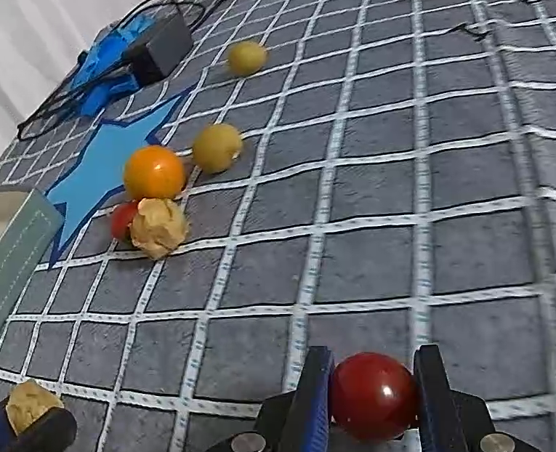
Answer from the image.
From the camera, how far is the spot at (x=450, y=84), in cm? 21.5cm
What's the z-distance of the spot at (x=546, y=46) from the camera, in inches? 8.2in
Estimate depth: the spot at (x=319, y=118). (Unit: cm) 23.9cm
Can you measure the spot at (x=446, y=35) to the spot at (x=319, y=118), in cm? 10.1cm
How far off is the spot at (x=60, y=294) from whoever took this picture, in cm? 24.2cm
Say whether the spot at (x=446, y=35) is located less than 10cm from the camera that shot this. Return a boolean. false
